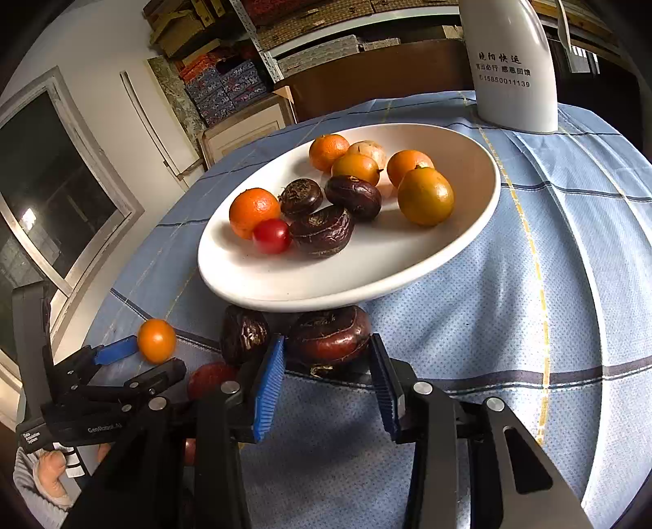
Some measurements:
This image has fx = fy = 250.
[request] How wide is the wrinkled dark fruit at (351, 193) where the fingers would close on it in cm? Return JSON.
[reply] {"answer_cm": 2.3}
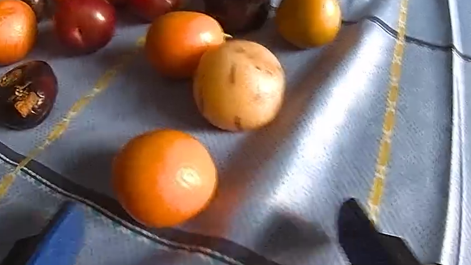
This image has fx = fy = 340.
[request] How wide is the tangerine at (164, 173) where the fingers would close on it in cm? Return JSON.
[reply] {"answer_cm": 3.6}
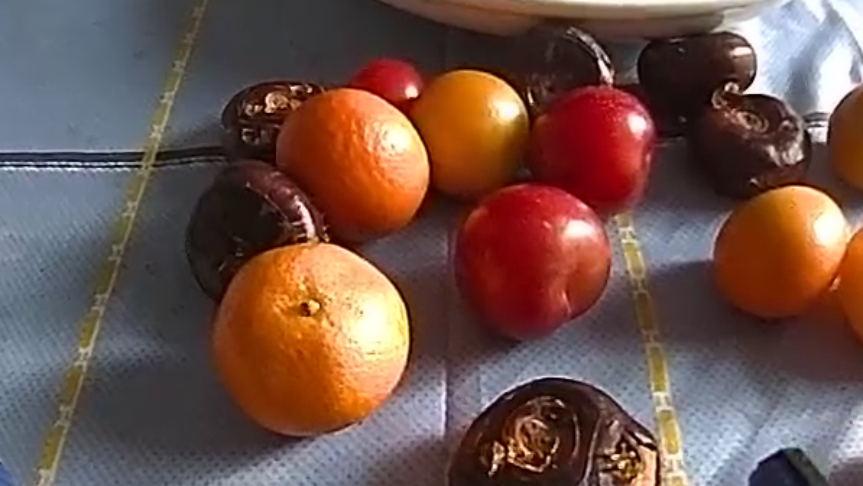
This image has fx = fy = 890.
[request] How wide is the large orange at (307, 321) where the fingers would close on it in cm? Return JSON.
[reply] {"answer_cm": 4.6}
